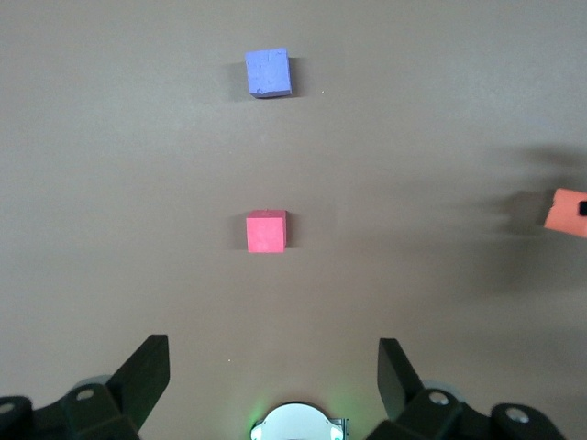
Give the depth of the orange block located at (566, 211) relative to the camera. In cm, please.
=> Roughly 54.6 cm.
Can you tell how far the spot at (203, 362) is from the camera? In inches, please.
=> 27.6 in from the camera.
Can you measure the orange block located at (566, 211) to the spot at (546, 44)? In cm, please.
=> Around 26.1 cm.
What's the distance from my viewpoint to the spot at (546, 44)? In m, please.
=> The camera is 0.547 m from the spot at (546, 44).
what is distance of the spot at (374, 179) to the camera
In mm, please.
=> It's about 605 mm away.
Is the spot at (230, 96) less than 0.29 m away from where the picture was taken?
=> no
